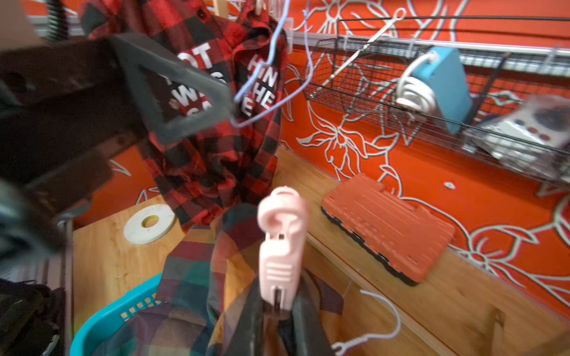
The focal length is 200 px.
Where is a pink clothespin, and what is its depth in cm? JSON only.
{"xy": [278, 294], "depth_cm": 7.8}
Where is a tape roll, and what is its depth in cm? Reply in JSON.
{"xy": [139, 235], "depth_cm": 51.3}
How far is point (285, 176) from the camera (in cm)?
72.0
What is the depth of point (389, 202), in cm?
53.8
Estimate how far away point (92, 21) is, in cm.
27.6
